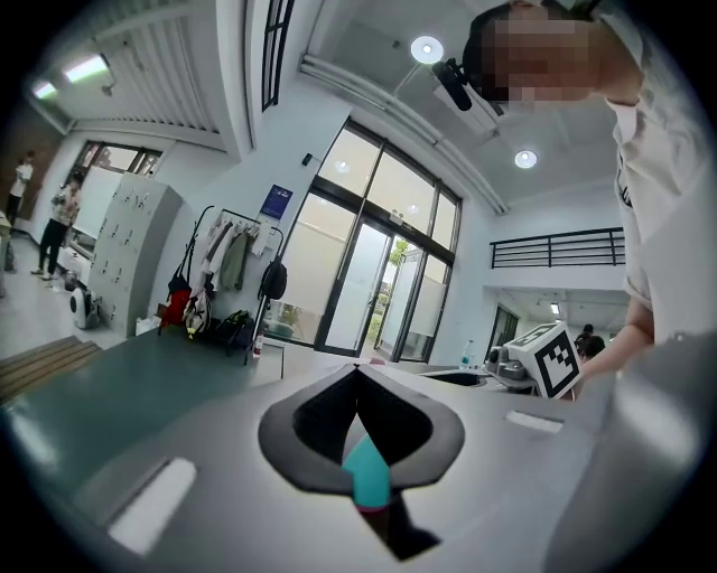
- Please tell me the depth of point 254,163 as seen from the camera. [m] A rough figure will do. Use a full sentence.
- Measured from the camera, point 254,163 is 1.79 meters away.
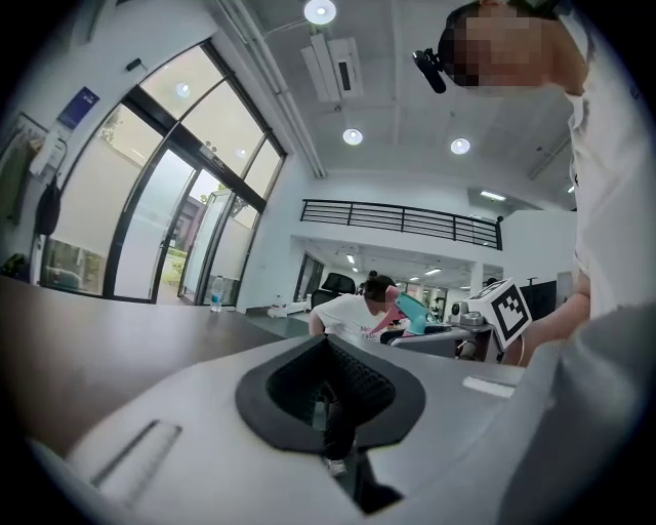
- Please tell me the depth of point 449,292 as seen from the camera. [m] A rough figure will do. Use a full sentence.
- Measured from the camera, point 449,292 is 5.72 meters away.
